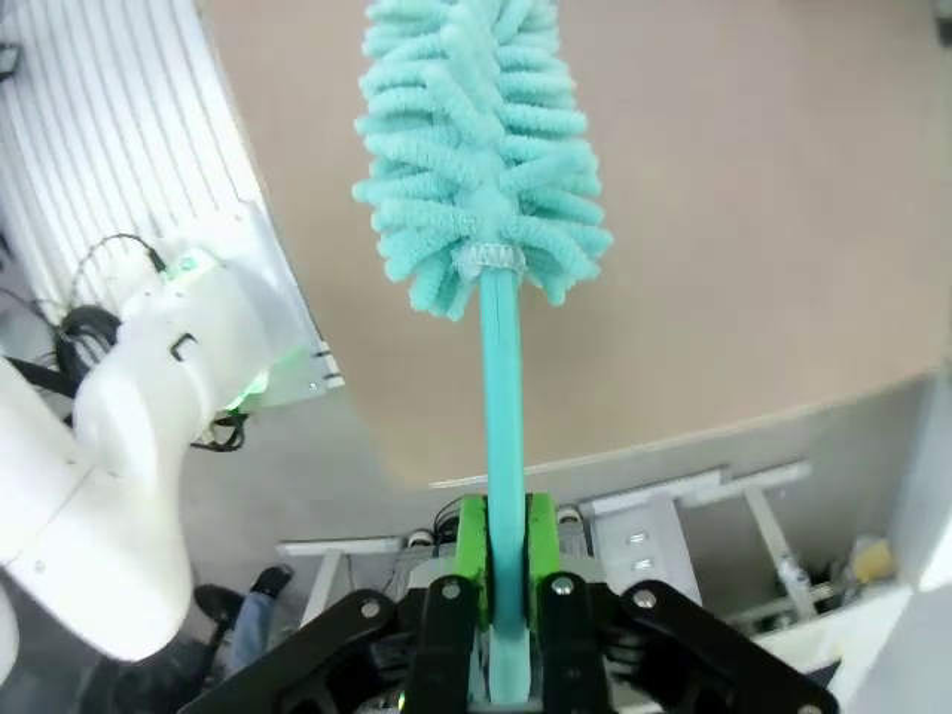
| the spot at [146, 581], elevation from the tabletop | 20.6 cm |
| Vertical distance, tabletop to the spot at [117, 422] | 12.0 cm |
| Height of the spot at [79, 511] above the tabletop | 20.8 cm |
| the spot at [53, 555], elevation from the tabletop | 24.0 cm |
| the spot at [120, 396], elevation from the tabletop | 10.2 cm |
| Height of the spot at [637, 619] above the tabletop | 32.7 cm |
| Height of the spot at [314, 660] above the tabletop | 33.8 cm |
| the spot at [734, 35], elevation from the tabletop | 0.0 cm |
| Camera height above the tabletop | 38.6 cm |
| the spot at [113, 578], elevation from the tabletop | 22.3 cm |
